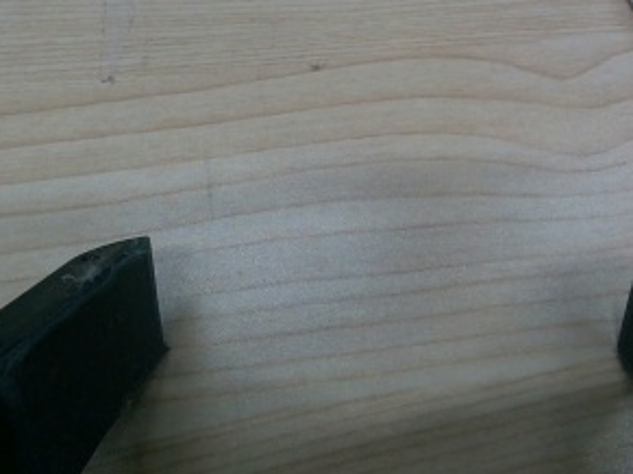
which is nearer, the spot at pixel (366, 101) or the spot at pixel (488, 288)
A. the spot at pixel (366, 101) B. the spot at pixel (488, 288)
-> B. the spot at pixel (488, 288)
So which is further, the spot at pixel (218, 151) or the spot at pixel (266, 472)?
A. the spot at pixel (266, 472) B. the spot at pixel (218, 151)
-> B. the spot at pixel (218, 151)
Say the depth of the spot at pixel (323, 264).
A. 10 cm B. 18 cm
-> A. 10 cm
How much distance separates the camera from the spot at pixel (333, 240)?
A. 11 cm B. 20 cm
-> A. 11 cm
